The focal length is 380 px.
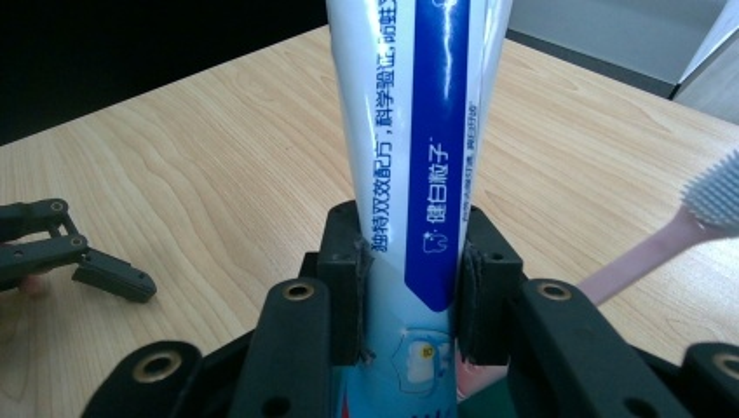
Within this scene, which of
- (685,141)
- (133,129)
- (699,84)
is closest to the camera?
(685,141)

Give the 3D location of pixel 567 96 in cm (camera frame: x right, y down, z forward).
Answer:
(18.2, -10.3, 34.6)

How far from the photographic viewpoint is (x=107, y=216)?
0.273 metres

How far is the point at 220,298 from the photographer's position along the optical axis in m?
0.224

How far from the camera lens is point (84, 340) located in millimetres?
211

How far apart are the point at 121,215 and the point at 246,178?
0.302ft

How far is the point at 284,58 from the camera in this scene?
0.421 meters

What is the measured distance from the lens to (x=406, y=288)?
0.077 metres

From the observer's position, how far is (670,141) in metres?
0.298

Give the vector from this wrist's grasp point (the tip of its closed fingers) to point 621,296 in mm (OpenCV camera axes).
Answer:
(134, 44, 101)

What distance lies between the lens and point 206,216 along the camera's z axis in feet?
0.879

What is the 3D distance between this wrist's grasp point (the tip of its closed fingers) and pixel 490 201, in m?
0.172

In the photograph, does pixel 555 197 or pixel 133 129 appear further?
pixel 133 129

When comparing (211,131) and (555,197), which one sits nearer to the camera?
(555,197)

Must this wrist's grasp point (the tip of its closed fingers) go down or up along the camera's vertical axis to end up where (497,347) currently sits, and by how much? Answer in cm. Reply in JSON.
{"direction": "down", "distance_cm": 2.1}

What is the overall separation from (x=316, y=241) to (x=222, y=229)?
6.8cm

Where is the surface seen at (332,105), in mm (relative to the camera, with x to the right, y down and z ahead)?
(-34, -96, 354)

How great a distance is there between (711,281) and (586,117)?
162 millimetres

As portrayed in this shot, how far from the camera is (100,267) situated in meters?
0.198

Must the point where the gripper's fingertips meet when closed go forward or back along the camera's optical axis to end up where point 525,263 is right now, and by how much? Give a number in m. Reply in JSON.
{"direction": "forward", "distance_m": 0.119}

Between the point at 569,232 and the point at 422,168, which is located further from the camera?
the point at 569,232

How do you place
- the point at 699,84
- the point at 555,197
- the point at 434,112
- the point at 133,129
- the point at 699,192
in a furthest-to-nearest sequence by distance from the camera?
the point at 699,84 → the point at 133,129 → the point at 555,197 → the point at 699,192 → the point at 434,112

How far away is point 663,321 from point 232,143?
0.321 meters

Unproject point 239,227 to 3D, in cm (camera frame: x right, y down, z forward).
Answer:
(-8.9, 1.3, 26.0)

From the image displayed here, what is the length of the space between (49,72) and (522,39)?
1660 mm

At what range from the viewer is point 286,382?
4.9cm

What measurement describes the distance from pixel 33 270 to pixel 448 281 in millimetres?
219
